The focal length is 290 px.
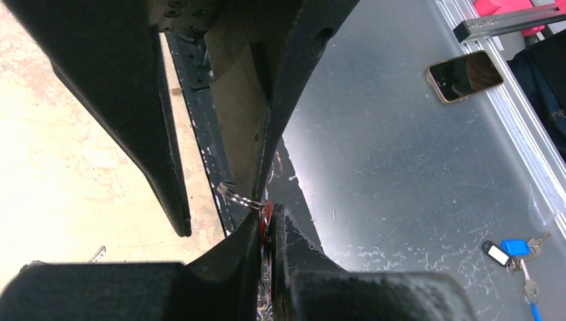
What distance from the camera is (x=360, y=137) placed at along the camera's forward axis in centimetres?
43.2

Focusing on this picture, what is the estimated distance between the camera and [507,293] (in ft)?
1.350

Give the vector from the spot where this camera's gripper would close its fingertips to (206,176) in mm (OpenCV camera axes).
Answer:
(-97, -6, 226)

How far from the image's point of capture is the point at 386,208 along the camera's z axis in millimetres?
408

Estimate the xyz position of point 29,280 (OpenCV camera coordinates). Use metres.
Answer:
(-0.030, 0.014, 0.033)

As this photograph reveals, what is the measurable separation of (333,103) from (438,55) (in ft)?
0.799

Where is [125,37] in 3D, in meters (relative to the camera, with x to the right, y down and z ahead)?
(-0.031, -0.024, 0.054)

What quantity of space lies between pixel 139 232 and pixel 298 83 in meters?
0.326

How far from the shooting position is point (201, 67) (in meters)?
0.405

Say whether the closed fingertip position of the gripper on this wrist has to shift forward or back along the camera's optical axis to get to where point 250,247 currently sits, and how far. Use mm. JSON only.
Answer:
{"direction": "back", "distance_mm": 50}

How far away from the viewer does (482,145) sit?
0.481 metres

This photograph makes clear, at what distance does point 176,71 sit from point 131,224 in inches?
8.43

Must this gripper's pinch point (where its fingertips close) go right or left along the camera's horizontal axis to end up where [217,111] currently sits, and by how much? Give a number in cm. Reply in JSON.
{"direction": "left", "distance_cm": 2.1}

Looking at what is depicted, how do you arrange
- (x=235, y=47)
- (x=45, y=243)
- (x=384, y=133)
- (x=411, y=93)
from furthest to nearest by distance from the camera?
(x=411, y=93) → (x=384, y=133) → (x=45, y=243) → (x=235, y=47)

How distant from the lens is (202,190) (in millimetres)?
367

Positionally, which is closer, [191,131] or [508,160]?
[191,131]

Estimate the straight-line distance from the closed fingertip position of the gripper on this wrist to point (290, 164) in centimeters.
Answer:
24.9

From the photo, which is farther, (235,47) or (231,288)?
(235,47)

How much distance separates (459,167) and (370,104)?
0.578 feet

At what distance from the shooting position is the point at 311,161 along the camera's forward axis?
1.324ft

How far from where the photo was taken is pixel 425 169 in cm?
44.1

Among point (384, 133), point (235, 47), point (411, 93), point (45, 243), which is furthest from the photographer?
point (411, 93)

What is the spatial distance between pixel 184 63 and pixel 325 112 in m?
0.214

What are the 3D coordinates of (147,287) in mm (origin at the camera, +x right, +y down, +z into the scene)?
(-17, 15, 34)

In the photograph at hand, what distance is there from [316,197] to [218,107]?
0.289 m

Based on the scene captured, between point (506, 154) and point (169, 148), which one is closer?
point (169, 148)

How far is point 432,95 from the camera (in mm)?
487
